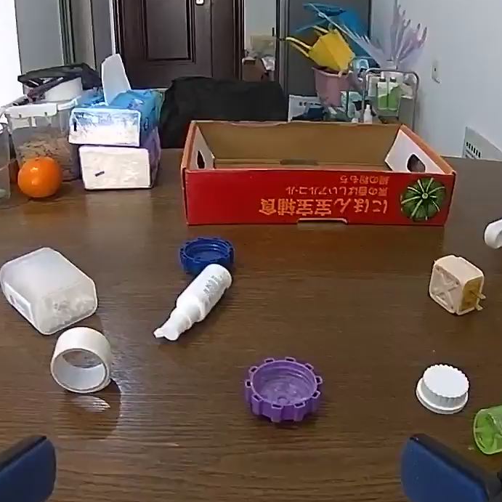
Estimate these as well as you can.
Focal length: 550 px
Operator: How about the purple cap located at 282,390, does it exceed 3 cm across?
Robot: yes
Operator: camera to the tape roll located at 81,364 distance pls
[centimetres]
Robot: The camera is 39.8 cm from the tape roll located at 81,364.
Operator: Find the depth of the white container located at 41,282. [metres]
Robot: Maybe 0.470 m.
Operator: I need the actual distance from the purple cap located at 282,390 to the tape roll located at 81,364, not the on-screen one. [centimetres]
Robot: Around 15.2 cm, point to point.
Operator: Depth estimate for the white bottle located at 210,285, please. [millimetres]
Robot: 486 mm from the camera.
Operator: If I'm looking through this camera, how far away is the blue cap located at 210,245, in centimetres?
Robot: The camera is 56.7 cm from the blue cap located at 210,245.
